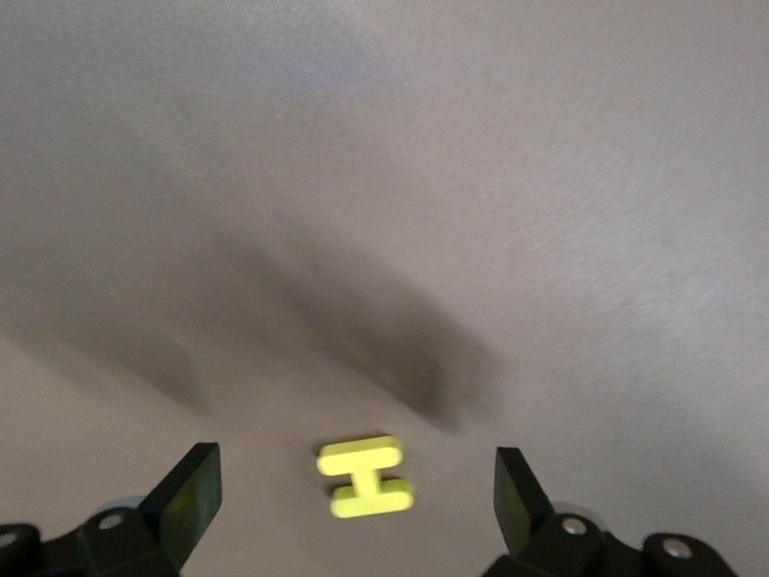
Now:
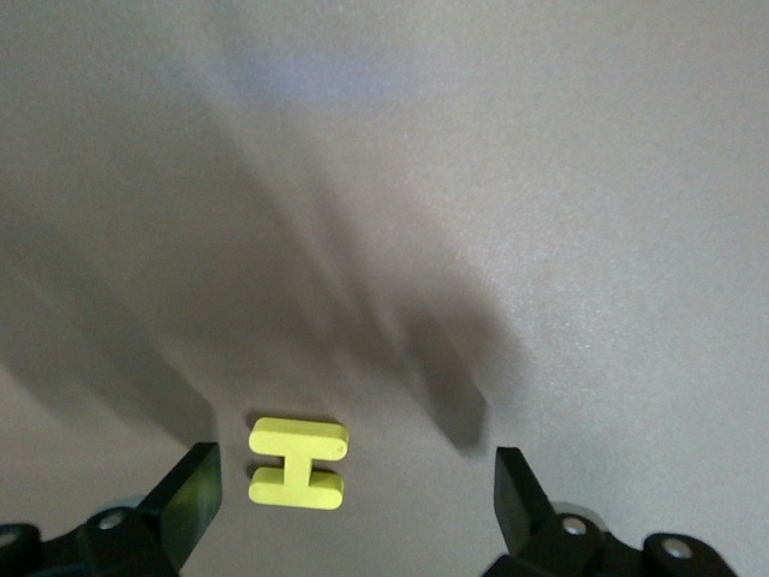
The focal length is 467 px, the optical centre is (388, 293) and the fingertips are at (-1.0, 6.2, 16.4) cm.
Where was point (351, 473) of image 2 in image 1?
[414, 475]
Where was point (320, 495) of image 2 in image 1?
[392, 499]
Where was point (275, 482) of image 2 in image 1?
[352, 497]
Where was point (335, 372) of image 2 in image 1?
[369, 387]
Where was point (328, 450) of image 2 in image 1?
[385, 458]
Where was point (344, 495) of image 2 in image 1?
[414, 495]
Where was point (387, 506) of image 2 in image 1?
[455, 497]
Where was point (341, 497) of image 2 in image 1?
[412, 496]
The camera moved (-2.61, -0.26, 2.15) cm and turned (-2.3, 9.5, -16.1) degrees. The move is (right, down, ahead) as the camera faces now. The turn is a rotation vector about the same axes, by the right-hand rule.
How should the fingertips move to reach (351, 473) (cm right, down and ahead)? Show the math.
Same point in image 1: (414, 475)
Lens distortion: small
Without the rotation = (414, 475) rotated by (2.3, -9.5, 16.1) degrees = (289, 445)
Shift in x = 289 - 351 = -62 px
Pixels from centre = 289 - 388 = -99 px
Depth = (focal length · move right - pixels from centre · move ahead) / shift = (467 · (-2.61) - (-99) · 2.15) / (-62) = (-1218.87 - (-212.85)) / (-62) = -1006.02 / (-62) = 16.2 cm
Right of the camera = (x - centre x) · depth / focal length = (351 - 388) · 16.2 / 467 = -1.3 cm
Down from the camera = (y - centre y) · depth / focal length = (473 - 293) · 16.2 / 467 = 6.2 cm
From the fingertips = (right, down, depth) - fingertips = (-1.3, 6.2, 16.2) - (-1.0, 6.2, 16.4) = (-0.3, 0.0, -0.2) cm
Would the fingertips close on that exact spot? yes
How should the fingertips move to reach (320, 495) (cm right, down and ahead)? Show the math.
Same point in image 1: (392, 499)
Lens distortion: small
Without the rotation = (392, 499) rotated by (2.3, -9.5, 16.1) degrees = (260, 464)
Shift in x = 260 - 320 = -60 px
Pixels from centre = 260 - 388 = -128 px
Depth = (focal length · move right - pixels from centre · move ahead) / shift = (467 · (-2.61) - (-128) · 2.15) / (-60) = (-1218.87 - (-275.2)) / (-60) = -943.67 / (-60) = 15.7 cm
Right of the camera = (x - centre x) · depth / focal length = (320 - 388) · 15.7 / 467 = -2.3 cm
Down from the camera = (y - centre y) · depth / focal length = (495 - 293) · 15.7 / 467 = 6.8 cm
From the fingertips = (right, down, depth) - fingertips = (-2.3, 6.8, 15.7) - (-1.0, 6.2, 16.4) = (-1.3, 0.6, -0.7) cm
Would the fingertips close on that exact spot? yes
